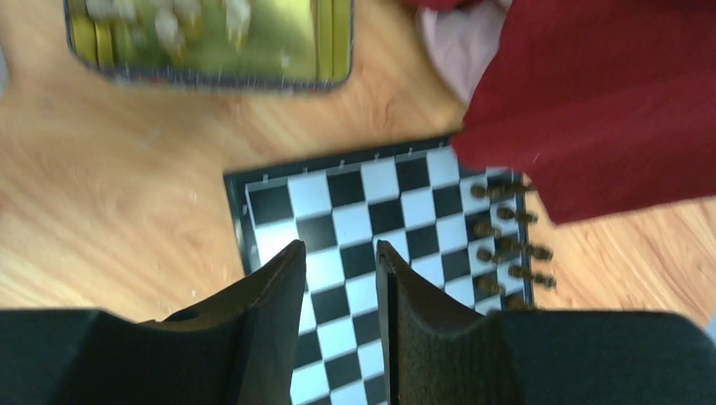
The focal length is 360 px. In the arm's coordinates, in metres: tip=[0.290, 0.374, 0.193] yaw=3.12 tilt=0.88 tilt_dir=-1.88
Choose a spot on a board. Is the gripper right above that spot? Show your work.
Board: pixel (341, 202)
Spot straight below the gripper: (285, 218)
Gap right in the picture ≈ 0.048 m
Gap up in the picture ≈ 0.013 m
Picture right, in the arm's axes = (cos(yaw), sin(yaw)) = (cos(3.12), sin(3.12)) = (-1.000, 0.022)
Picture up, in the arm's axes = (-sin(yaw), cos(yaw)) = (-0.022, -1.000)
Move = gap right * picture right + gap up * picture up = 0.048 * (-1.000, 0.022) + 0.013 * (-0.022, -1.000) = (-0.048, -0.012) m
New position = tip + move = (0.290, 0.374) + (-0.048, -0.012) = (0.242, 0.362) m
Length of the move = sqrt((-0.048)^2 + (-0.012)^2) = 0.049 m
Lined up (within 0.02 m)? 0.049 >= 0.02, so no
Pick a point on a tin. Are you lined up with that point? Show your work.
Tin: pixel (290, 58)
Spot straight below the gripper: (285, 218)
Gap right in the picture ≈ 0.005 m
Gap up in the picture ≈ 0.130 m
Picture right, in the arm's axes = (cos(yaw), sin(yaw)) = (cos(3.12), sin(3.12)) = (-1.000, 0.022)
Picture up, in the arm's axes = (-sin(yaw), cos(yaw)) = (-0.022, -1.000)
Move = gap right * picture right + gap up * picture up = 0.005 * (-1.000, 0.022) + 0.130 * (-0.022, -1.000) = (-0.008, -0.130) m
New position = tip + move = (0.290, 0.374) + (-0.008, -0.130) = (0.282, 0.244) m
Length of the move = sqrt((-0.008)^2 + (-0.130)^2) = 0.130 m
Lined up (within 0.02 m)? 0.130 >= 0.02, so no
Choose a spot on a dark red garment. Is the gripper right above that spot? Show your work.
Dark red garment: pixel (630, 51)
Spot straight below the gripper: (285, 218)
Gap right in the picture ≈ 0.161 m
Gap up in the picture ≈ 0.099 m
Picture right, in the arm's axes = (cos(yaw), sin(yaw)) = (cos(3.12), sin(3.12)) = (-1.000, 0.022)
Picture up, in the arm's axes = (-sin(yaw), cos(yaw)) = (-0.022, -1.000)
Move = gap right * picture right + gap up * picture up = 0.161 * (-1.000, 0.022) + 0.099 * (-0.022, -1.000) = (-0.163, -0.095) m
New position = tip + move = (0.290, 0.374) + (-0.163, -0.095) = (0.127, 0.279) m
Length of the move = sqrt((-0.163)^2 + (-0.095)^2) = 0.189 m
Lined up (within 0.02 m)? 0.189 >= 0.02, so no
